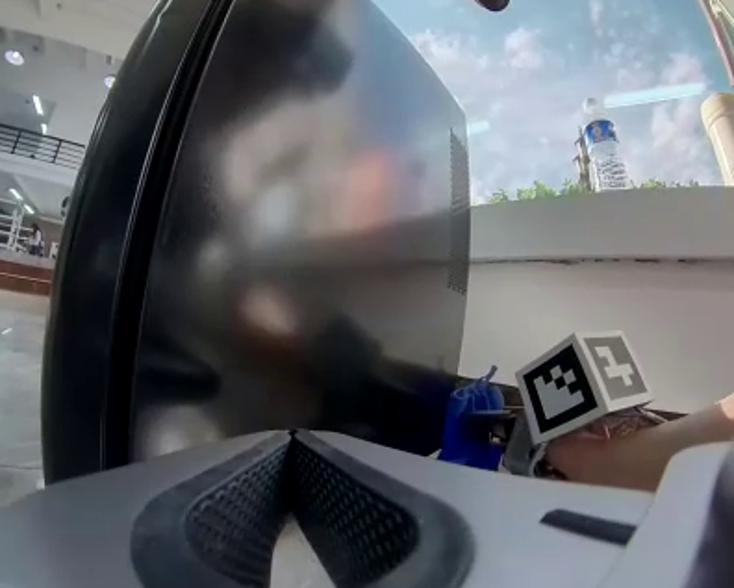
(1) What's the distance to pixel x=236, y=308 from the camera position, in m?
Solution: Approx. 0.124 m.
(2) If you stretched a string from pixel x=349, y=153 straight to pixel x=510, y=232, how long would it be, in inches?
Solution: Approx. 14.1 in.
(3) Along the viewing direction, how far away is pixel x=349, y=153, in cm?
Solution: Approx. 18.3 cm.
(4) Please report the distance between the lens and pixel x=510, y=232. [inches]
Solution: Approx. 17.6 in.
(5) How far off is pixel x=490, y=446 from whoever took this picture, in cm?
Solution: Approx. 29.2 cm.
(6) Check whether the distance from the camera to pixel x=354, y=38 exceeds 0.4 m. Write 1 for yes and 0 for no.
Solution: 0
